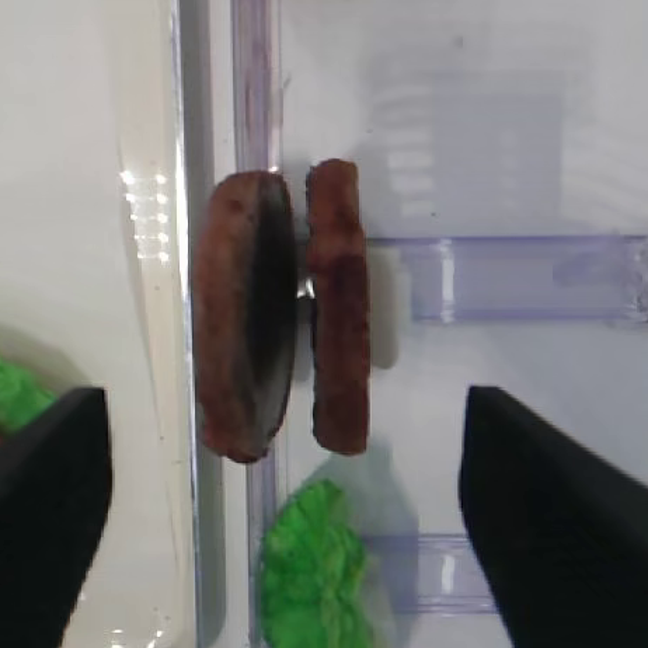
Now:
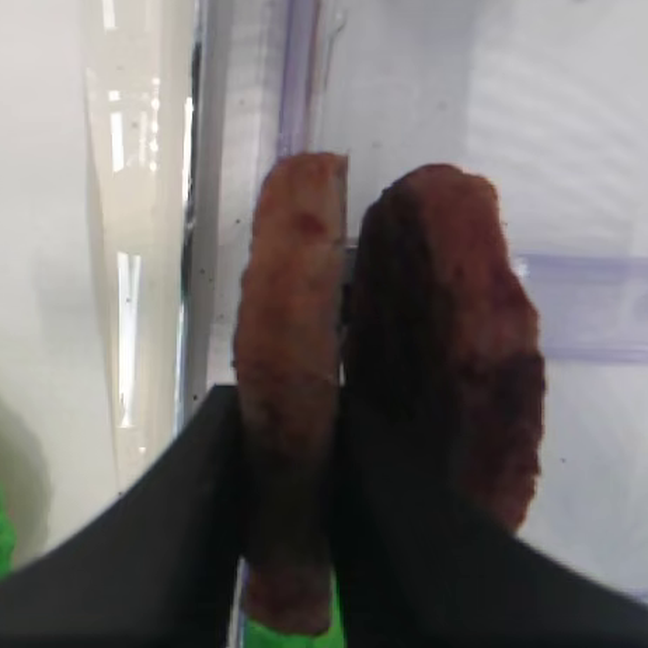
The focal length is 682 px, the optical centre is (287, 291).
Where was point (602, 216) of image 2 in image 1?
[510, 201]
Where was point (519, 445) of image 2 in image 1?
[350, 312]
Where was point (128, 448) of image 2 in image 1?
[164, 399]
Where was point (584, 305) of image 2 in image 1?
[508, 272]
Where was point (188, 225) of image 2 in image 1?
[194, 230]
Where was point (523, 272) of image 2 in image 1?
[453, 249]
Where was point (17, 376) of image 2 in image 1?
[84, 346]
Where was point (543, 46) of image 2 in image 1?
[439, 80]
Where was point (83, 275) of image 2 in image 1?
[124, 270]
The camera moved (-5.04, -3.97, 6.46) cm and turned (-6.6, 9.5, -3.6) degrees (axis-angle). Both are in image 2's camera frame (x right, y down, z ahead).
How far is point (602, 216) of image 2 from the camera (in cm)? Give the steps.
Same point in image 1: (510, 201)
Lens distortion: small
Without the rotation = (510, 201) rotated by (6.6, -9.5, 3.6) degrees = (401, 135)
Parallax in x = 401 - 602 = -201 px
Pixels from centre = 401 - 287 = 114 px
Depth = (focal length * move right - pixels from centre * move ahead) / parallax = (682 * (-5.04) - 114 * 6.46) / (-201) = (-3437.28 - 736.44) / (-201) = -4173.72 / (-201) = 20.8 cm
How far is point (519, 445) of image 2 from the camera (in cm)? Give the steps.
Same point in image 1: (350, 312)
Lens distortion: small
Without the rotation = (350, 312) rotated by (6.6, -9.5, 3.6) degrees = (238, 234)
Parallax in x = 238 - 519 = -281 px
Pixels from centre = 238 - 287 = -49 px
Depth = (focal length * move right - pixels from centre * move ahead) / parallax = (682 * (-5.04) - (-49) * 6.46) / (-281) = (-3437.28 - (-316.54)) / (-281) = -3120.74 / (-281) = 11.1 cm
